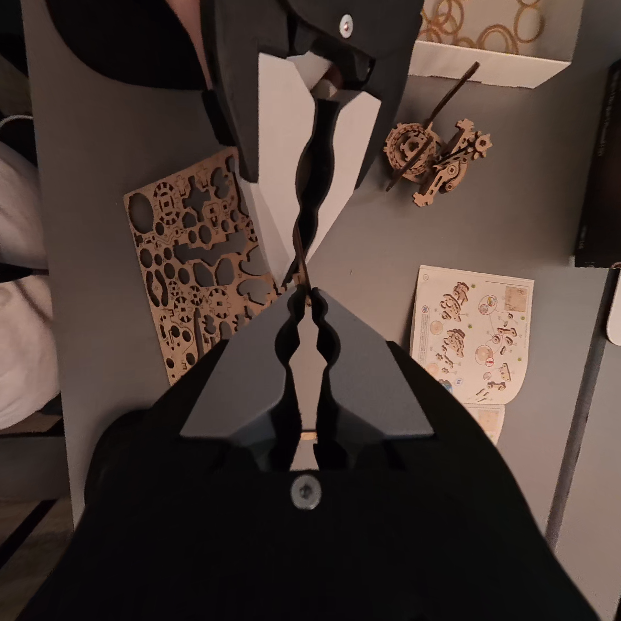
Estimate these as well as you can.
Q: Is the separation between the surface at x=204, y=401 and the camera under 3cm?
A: No
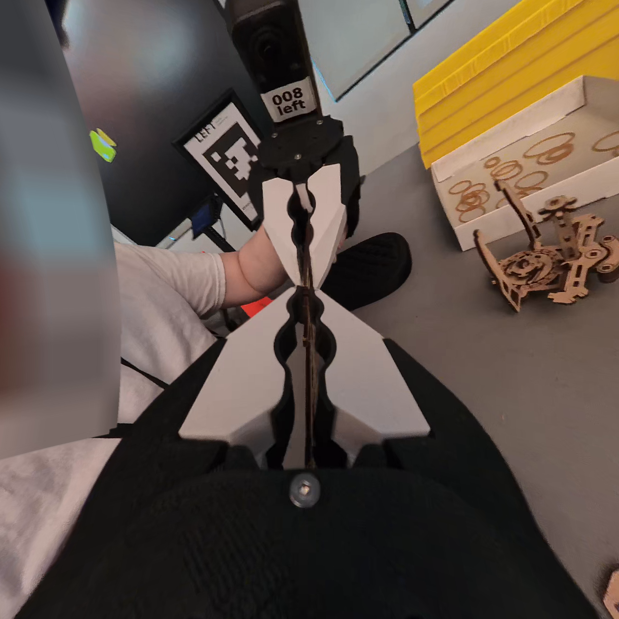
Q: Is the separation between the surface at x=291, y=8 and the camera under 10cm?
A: No
